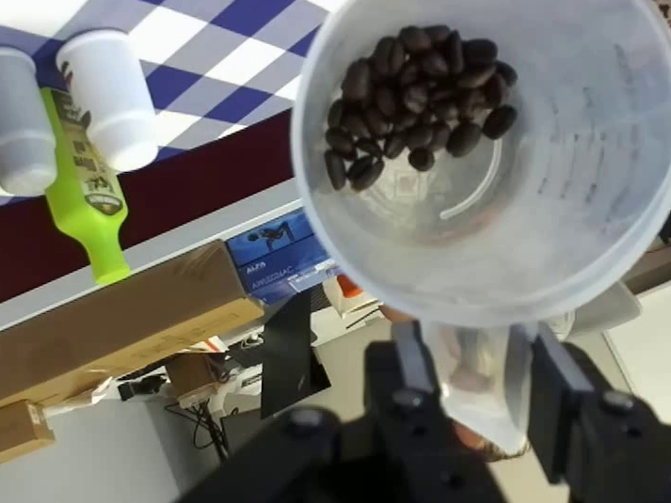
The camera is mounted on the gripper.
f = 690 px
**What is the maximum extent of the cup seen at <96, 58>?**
Approx. 7.2 cm.

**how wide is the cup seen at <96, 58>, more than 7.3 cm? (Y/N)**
N.

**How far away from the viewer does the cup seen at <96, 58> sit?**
Approx. 35.6 cm.

